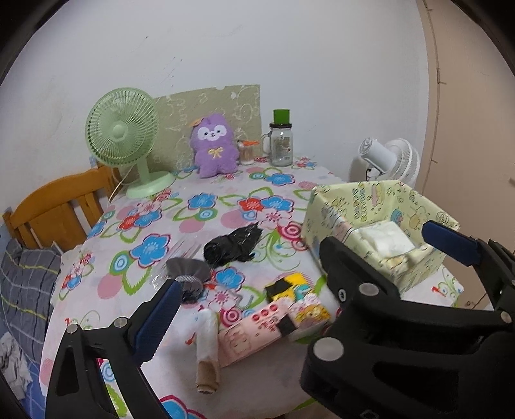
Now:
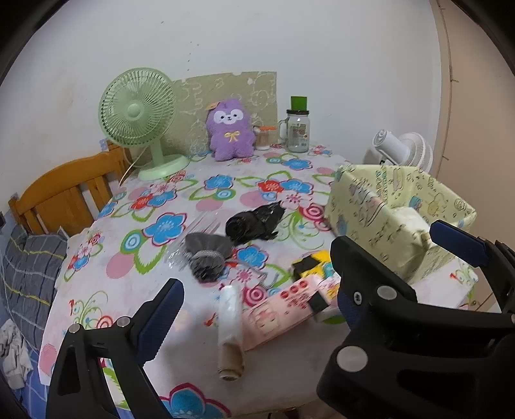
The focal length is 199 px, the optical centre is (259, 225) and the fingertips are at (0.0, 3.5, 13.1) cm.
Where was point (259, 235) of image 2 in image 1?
[236, 258]
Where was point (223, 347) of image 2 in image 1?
[199, 365]
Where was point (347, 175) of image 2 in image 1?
[319, 198]
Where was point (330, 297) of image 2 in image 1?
[299, 320]
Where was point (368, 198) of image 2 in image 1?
[338, 223]
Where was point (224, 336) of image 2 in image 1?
[201, 354]
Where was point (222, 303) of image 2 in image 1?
[200, 325]
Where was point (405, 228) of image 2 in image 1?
[372, 255]
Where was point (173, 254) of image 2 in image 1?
[156, 277]
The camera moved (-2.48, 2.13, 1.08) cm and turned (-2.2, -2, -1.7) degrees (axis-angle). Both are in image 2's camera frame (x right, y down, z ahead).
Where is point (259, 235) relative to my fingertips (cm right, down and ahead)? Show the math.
Same point in image 1: (236, 258)
Lens distortion: small
Without the rotation = (236, 258) rotated by (2.2, 2, 1.7) degrees = (242, 250)
Disparity in x = 242 - 259 = -17 px
Pixels from centre = 242 - 259 = -17 px
Depth = (focal length * move right - pixels from centre * move ahead) / disparity = (199 * (-2.48) - (-17) * 1.08) / (-17) = (-493.52 - (-18.36)) / (-17) = -475.16 / (-17) = 28.0 cm
Right of the camera = (x - centre x) * depth / focal length = (259 - 259) * 28.0 / 199 = 0.0 cm
Down from the camera = (y - centre y) * depth / focal length = (235 - 225) * 28.0 / 199 = 1.4 cm
Offset = (right, down, depth) - fingertips = (0.0, 1.4, 28.0) - (0.0, 3.5, 13.1) = (0.0, -2.1, 14.9) cm
Between the fingers? no
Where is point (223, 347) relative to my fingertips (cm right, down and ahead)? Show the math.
Same point in image 1: (199, 365)
Lens distortion: too large to triangulate
Estimated depth: about 14.3 cm
Right of the camera: about -3.0 cm
Down from the camera: about 10.3 cm
Offset = (right, down, depth) - fingertips = (-3.0, 10.3, 14.3) - (0.0, 3.5, 13.1) = (-3.0, 6.8, 1.2) cm
Between the fingers? no
